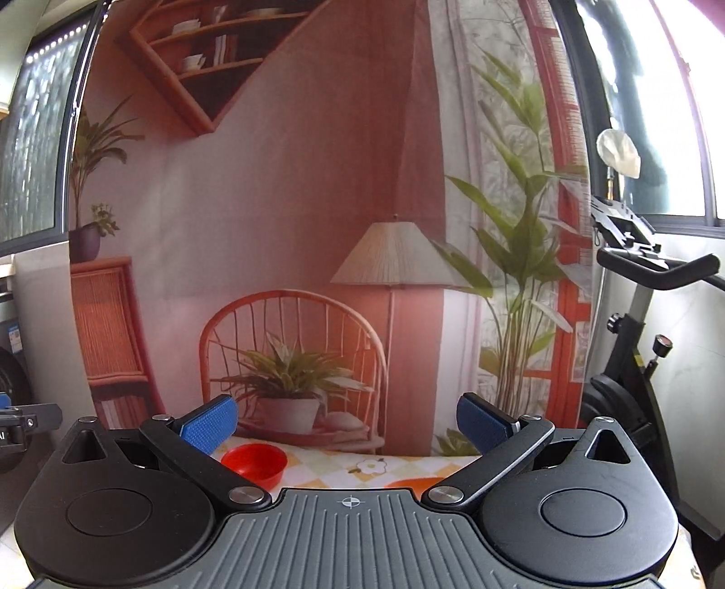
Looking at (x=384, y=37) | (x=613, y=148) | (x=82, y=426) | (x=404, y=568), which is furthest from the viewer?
(x=613, y=148)

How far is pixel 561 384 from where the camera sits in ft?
2.303

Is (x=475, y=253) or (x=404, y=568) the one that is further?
(x=475, y=253)

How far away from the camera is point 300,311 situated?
68.0 cm

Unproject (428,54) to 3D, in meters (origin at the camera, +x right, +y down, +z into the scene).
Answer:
(0.175, -0.573, 0.557)

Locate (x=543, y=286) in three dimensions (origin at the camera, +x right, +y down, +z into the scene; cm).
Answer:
(44.3, -7.0, 67.0)

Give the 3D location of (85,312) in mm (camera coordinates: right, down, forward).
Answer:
(-647, -11, 649)

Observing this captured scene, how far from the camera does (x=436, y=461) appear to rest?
616 millimetres

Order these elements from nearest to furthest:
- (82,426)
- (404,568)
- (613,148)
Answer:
(404,568), (82,426), (613,148)

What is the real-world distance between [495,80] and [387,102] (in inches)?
10.73

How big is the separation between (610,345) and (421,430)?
0.703 meters

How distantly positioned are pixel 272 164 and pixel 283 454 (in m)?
0.546

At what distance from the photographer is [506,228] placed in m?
0.650

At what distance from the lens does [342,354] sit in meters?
0.713

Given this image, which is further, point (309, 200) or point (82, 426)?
point (309, 200)

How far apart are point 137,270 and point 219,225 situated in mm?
221

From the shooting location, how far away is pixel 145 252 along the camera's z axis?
2.062 ft

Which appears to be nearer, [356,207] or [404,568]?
[404,568]

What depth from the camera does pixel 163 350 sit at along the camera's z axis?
0.696 meters

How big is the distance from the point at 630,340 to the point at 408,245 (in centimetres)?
62.8

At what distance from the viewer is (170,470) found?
0.066 meters

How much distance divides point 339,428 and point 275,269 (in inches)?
15.39

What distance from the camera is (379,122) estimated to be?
23.33 inches
